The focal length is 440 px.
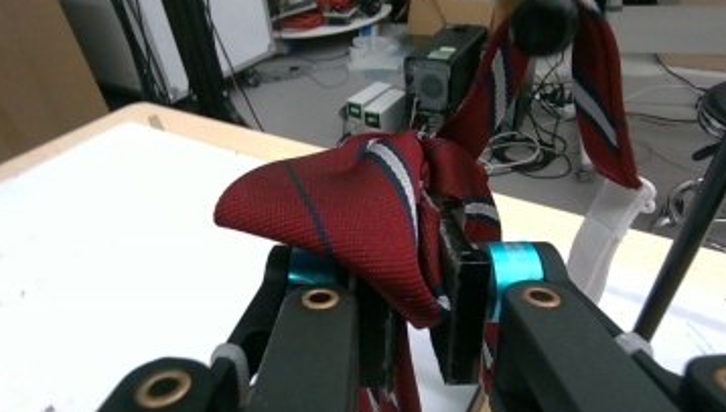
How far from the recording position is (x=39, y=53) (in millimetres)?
1544

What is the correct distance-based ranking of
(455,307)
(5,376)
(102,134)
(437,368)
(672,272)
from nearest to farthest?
(455,307) < (672,272) < (437,368) < (5,376) < (102,134)

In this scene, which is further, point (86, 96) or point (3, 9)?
point (86, 96)

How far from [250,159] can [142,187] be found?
0.334 ft

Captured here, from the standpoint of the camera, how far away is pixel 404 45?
2.561m

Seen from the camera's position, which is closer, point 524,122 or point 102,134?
point 102,134

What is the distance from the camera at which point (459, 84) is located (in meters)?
1.475

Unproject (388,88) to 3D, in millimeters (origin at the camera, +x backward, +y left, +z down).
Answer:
(-1820, -104, -483)

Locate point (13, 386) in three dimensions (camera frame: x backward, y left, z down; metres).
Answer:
(-0.247, 0.201, 0.104)

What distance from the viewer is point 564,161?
1.590m

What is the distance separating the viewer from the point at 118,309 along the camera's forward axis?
0.288m

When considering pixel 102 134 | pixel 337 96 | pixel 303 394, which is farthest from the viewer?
pixel 337 96

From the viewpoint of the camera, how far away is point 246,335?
0.231 feet

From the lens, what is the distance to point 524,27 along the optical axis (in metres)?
0.092

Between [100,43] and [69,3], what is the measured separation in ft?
0.669

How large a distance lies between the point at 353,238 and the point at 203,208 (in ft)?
1.057

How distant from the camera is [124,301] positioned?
293 mm

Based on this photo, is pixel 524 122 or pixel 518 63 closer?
pixel 518 63

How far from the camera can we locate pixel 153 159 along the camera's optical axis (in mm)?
450

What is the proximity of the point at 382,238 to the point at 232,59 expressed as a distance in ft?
7.701

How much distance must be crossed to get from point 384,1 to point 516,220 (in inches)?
117.48

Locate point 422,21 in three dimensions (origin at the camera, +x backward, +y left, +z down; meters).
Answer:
(-2.508, -0.338, -1.045)

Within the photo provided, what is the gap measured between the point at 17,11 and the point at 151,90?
2.367 feet
